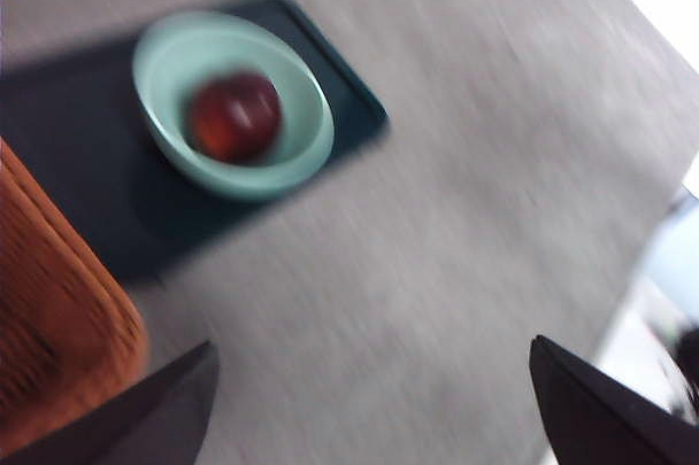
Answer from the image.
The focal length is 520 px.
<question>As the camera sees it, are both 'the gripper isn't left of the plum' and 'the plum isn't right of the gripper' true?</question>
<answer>Yes</answer>
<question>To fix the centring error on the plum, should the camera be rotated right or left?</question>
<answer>Left</answer>
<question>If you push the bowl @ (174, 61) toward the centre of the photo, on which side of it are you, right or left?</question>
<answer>Left</answer>
